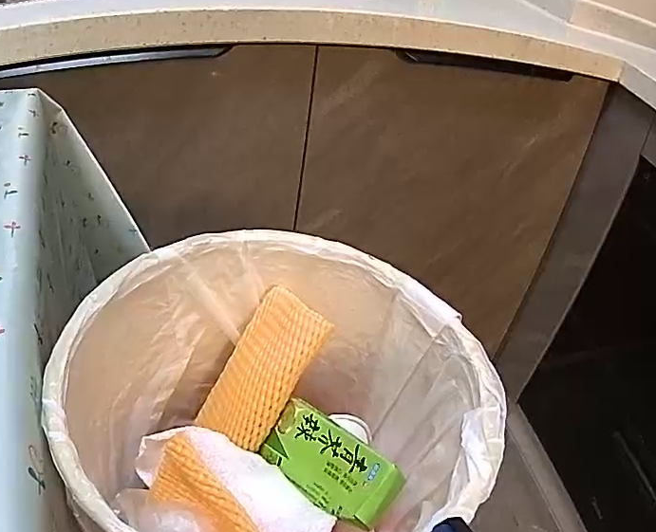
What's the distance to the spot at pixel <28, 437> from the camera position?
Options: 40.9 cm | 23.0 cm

23.0 cm

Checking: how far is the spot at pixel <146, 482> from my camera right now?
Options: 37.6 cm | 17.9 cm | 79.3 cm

37.6 cm

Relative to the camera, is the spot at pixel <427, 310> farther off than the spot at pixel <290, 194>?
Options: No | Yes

No

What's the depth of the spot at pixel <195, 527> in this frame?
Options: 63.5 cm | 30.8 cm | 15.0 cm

30.8 cm

